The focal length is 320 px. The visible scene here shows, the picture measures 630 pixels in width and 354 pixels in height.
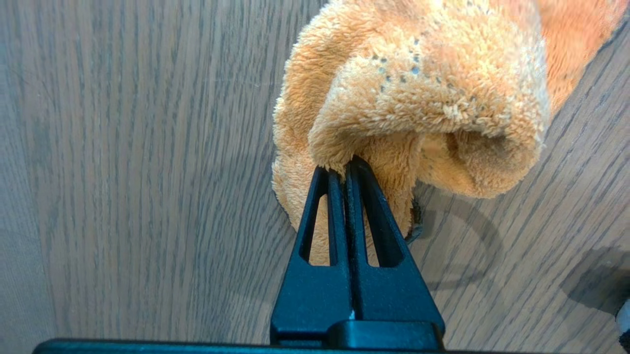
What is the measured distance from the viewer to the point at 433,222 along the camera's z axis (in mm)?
167

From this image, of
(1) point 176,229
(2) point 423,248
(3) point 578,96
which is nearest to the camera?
(3) point 578,96

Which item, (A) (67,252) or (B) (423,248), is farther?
(A) (67,252)

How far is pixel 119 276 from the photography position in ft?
0.751

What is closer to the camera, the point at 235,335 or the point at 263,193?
the point at 263,193

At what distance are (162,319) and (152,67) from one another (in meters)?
0.179

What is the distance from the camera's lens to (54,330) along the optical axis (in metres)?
0.267

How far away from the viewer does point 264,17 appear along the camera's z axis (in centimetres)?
15.0

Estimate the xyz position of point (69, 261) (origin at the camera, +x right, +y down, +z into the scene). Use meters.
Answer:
(-0.185, 0.063, 0.235)

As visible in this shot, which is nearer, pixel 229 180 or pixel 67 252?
pixel 229 180

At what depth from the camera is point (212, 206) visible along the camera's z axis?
0.629 feet

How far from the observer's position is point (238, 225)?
0.630ft

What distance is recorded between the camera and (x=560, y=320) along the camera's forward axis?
6.67 inches

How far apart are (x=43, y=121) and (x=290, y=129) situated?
6.77 inches

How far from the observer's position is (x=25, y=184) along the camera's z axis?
21.9 cm

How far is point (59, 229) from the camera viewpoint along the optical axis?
0.743 feet

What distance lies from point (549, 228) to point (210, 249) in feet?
0.623

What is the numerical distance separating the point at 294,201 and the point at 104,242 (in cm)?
16.1

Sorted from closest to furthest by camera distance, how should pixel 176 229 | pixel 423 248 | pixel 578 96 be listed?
pixel 578 96, pixel 423 248, pixel 176 229

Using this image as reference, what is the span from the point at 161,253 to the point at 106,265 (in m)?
0.052

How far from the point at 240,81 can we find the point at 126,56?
0.220 ft

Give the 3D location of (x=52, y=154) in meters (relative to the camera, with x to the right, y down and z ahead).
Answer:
(-0.172, -0.015, 0.205)

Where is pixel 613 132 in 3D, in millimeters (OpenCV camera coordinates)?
(129, -19, 136)
